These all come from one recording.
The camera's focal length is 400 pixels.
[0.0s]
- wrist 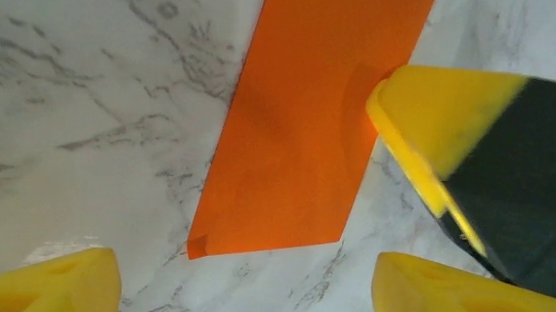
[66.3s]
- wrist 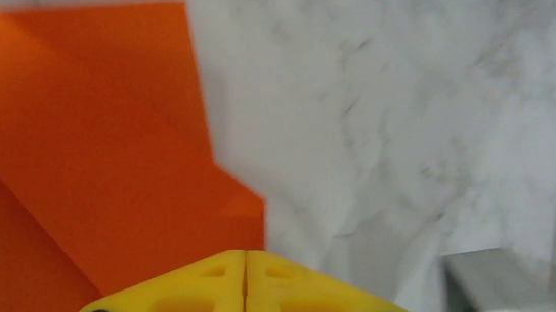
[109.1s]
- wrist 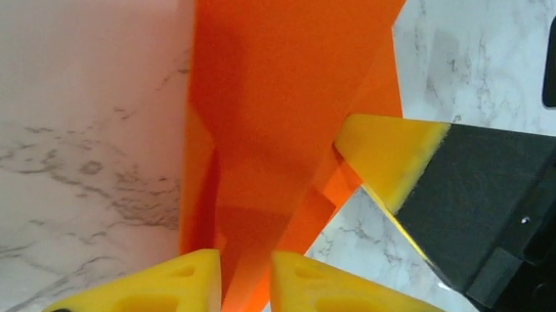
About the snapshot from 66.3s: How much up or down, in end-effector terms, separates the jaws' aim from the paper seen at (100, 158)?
17 mm up.

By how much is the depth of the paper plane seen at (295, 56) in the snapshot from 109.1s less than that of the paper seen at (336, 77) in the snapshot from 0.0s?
31 mm.

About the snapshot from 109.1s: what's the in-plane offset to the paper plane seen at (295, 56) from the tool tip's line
14 mm to the right; 36 mm up.

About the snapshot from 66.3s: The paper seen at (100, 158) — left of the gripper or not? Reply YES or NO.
YES.

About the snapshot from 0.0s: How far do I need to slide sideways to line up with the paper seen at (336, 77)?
34 mm to the right.

